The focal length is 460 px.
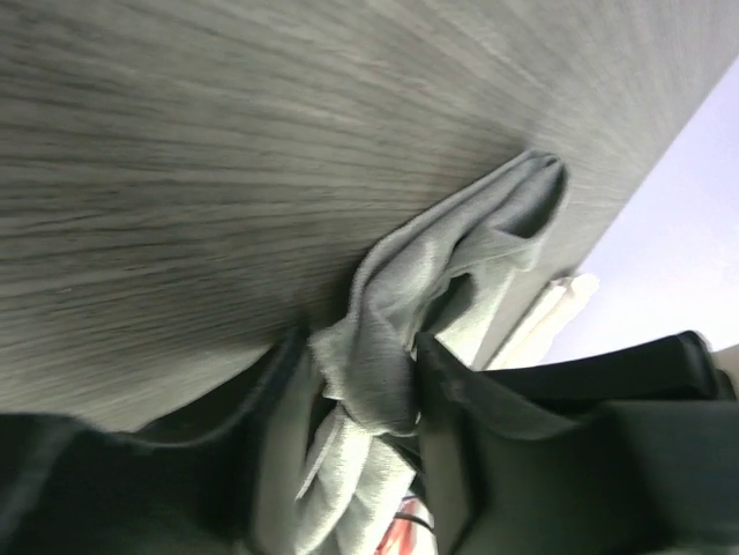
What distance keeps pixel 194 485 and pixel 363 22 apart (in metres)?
0.088

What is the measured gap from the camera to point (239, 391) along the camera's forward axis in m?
0.089

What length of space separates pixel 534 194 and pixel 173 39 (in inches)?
6.44

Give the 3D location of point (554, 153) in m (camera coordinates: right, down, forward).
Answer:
(0.098, -0.068, 0.241)

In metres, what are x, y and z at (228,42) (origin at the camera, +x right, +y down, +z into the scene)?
(-0.023, -0.039, 0.073)

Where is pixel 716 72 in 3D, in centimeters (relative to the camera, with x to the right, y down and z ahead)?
(38.6, -23.2, 50.1)

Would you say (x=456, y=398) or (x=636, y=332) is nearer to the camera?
(x=456, y=398)

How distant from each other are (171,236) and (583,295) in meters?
0.582

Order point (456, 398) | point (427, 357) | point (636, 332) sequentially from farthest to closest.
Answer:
point (636, 332) > point (427, 357) > point (456, 398)

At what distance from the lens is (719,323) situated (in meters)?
0.630

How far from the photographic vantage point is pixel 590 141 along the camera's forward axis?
0.923ft

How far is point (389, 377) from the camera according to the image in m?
0.140

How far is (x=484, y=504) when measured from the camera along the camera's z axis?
65 millimetres

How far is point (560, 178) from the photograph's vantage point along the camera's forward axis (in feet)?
0.676

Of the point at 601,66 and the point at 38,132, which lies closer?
the point at 38,132

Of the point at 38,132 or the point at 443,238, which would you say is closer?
the point at 38,132

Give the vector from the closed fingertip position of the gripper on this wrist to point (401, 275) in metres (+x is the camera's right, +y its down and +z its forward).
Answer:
(0.014, -0.020, 0.007)

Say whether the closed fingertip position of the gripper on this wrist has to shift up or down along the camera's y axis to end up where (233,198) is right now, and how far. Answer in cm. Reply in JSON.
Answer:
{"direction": "up", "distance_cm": 3.5}

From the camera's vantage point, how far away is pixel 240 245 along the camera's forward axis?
10.5 centimetres

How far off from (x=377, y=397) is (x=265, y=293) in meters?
0.048

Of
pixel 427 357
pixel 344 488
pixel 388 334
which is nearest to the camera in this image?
pixel 427 357

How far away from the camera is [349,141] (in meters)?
0.111

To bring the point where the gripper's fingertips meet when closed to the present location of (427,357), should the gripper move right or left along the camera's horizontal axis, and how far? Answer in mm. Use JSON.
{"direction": "right", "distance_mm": 18}

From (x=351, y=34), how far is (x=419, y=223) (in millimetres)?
82

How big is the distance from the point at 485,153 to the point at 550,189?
0.046 m

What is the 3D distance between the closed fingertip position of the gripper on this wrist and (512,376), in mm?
64

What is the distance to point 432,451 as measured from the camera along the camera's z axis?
108 mm
